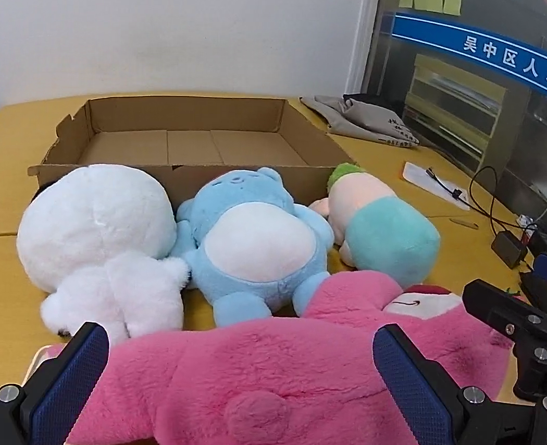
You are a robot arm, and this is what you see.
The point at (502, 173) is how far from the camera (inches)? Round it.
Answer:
about 29 inches
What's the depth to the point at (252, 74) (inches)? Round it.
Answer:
about 42 inches
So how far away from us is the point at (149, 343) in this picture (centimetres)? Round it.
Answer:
about 17 centimetres
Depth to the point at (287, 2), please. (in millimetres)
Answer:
about 936 millimetres
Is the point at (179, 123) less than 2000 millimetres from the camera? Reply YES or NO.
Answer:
YES
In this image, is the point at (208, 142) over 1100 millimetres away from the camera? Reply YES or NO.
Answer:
NO
